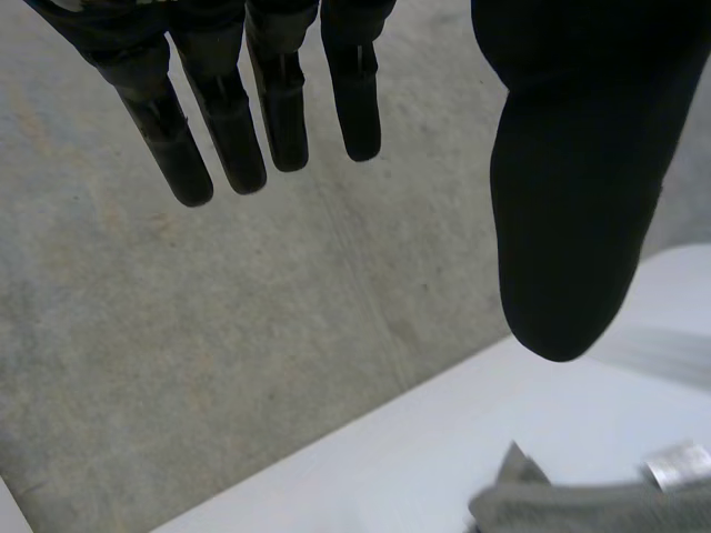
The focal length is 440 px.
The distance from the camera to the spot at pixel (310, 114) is 69.7 cm.
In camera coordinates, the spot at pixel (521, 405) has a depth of 59.5 cm.
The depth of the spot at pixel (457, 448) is 56.4 cm.
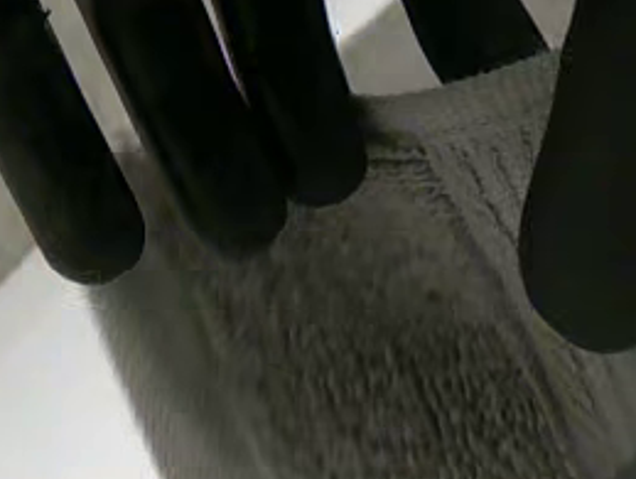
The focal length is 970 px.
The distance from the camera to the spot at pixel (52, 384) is 48.1 cm.
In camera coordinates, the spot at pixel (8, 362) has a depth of 55.8 cm.
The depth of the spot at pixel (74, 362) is 48.1 cm.
